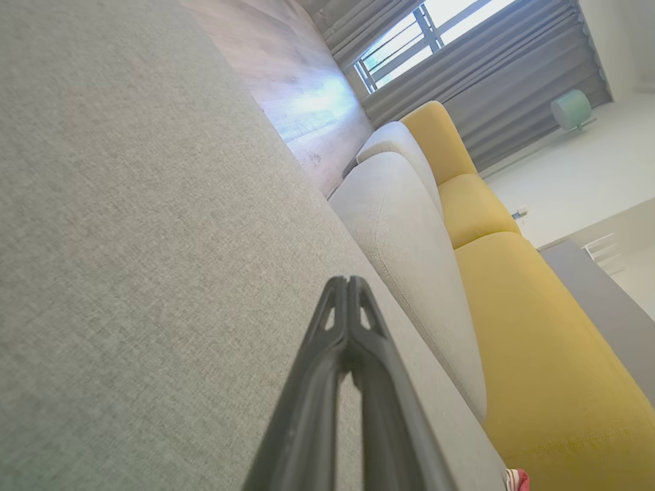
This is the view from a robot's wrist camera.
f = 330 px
- Is the spot at [531, 147] less than 200 cm out from the lens?
- No
- closer to camera: the spot at [4, 299] or the spot at [406, 54]?
- The spot at [4, 299]
- Of the two, the spot at [445, 113] and the spot at [597, 102], which is closest to the camera?
- The spot at [445, 113]
- The spot at [496, 73] closer than the spot at [370, 257]?
- No
